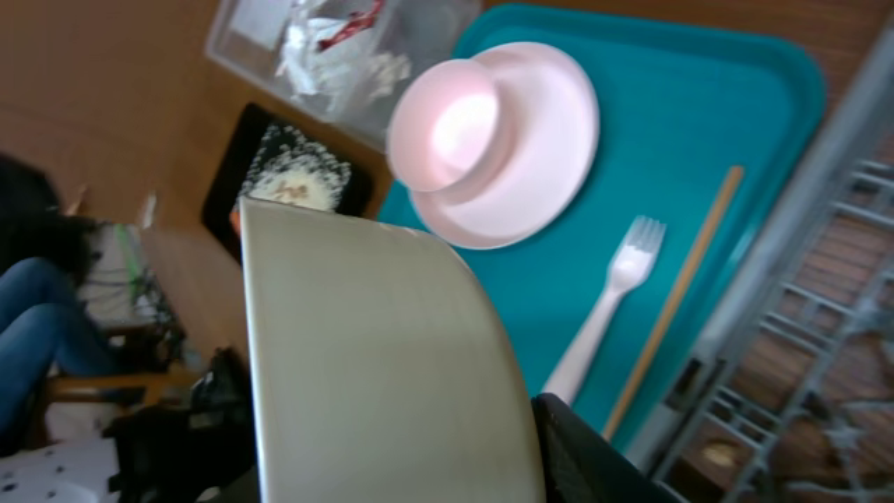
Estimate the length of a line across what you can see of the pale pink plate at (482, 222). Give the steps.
Physical span: about 17.9 cm
Edges: (470, 247), (559, 50)
Span in pixels = sqrt((559 - 470)^2 + (247 - 50)^2) = 216 px
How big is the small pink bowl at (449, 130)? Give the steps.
Physical span: about 11.2 cm
Edges: (448, 62), (448, 187)
Span in pixels = 187 - 62 = 125 px
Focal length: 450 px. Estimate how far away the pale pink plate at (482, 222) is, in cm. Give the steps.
Depth = focal length * physical span / span in pixels = 450 * 17.9 / 216 = 37.3 cm
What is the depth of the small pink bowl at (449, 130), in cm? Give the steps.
Depth = focal length * physical span / span in pixels = 450 * 11.2 / 125 = 40.3 cm
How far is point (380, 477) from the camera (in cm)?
6.1
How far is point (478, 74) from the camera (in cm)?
39.5
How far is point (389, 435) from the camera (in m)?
0.063
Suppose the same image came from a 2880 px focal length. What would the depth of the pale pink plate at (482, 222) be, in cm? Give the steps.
Depth = focal length * physical span / span in pixels = 2880 * 17.9 / 216 = 238.7 cm
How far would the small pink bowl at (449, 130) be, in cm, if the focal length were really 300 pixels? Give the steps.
Depth = focal length * physical span / span in pixels = 300 * 11.2 / 125 = 26.9 cm
